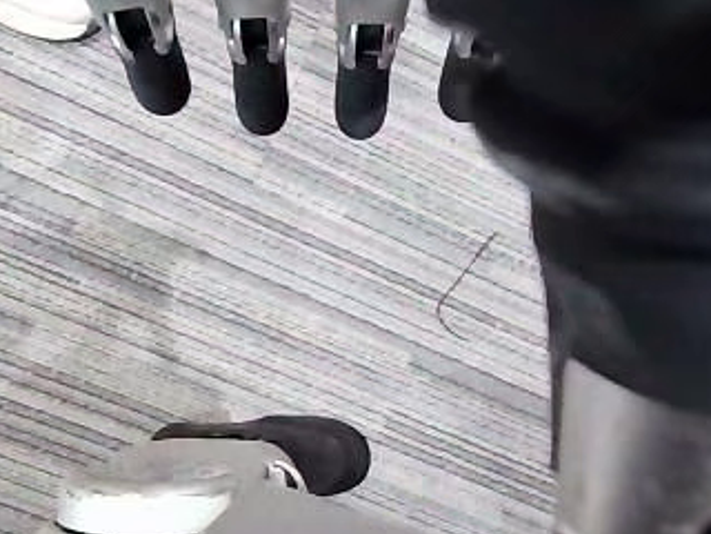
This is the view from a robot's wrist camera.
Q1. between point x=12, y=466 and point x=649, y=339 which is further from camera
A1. When point x=12, y=466 and point x=649, y=339 are compared by camera distance, the farther is point x=12, y=466.

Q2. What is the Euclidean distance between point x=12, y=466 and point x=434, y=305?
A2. The segment joining point x=12, y=466 and point x=434, y=305 has a length of 0.373 m.

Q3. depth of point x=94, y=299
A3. The z-distance from the camera to point x=94, y=299 is 0.541 m.

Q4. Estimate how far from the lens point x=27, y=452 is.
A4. Point x=27, y=452 lies at roughly 0.515 m from the camera.

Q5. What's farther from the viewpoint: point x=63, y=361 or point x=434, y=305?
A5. Of point x=63, y=361 and point x=434, y=305, the one sitting further away is point x=434, y=305.

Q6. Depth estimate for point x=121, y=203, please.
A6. The distance between the lens and point x=121, y=203 is 0.556 m.

